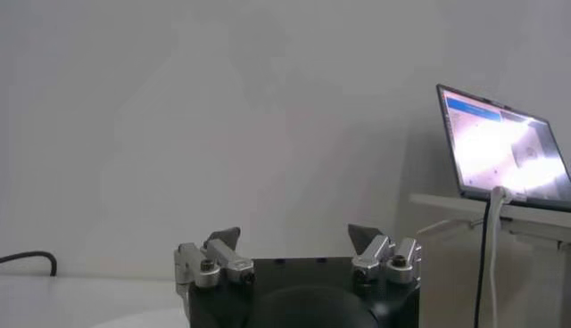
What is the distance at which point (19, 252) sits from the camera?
45.8cm

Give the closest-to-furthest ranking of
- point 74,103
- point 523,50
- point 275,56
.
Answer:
point 74,103
point 275,56
point 523,50

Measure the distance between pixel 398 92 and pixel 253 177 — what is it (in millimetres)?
399

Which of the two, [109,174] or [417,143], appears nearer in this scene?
[109,174]

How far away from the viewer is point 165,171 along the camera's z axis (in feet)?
1.728

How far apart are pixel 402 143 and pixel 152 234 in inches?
22.44

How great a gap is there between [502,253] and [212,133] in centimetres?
70.7

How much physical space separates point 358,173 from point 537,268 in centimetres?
34.5

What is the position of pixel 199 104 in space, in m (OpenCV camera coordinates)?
(-0.164, -0.115, 0.542)

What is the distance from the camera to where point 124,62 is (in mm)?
496

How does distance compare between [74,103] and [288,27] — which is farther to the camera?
[288,27]

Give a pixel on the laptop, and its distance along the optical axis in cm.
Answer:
(504,151), 64.9 cm

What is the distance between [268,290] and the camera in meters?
0.136

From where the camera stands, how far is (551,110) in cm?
88.1

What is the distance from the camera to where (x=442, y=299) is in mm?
700

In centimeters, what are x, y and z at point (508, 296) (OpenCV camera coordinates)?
(51.9, 30.5, 69.4)

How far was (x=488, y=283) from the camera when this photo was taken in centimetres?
39.2

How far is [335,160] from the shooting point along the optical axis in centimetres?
64.0
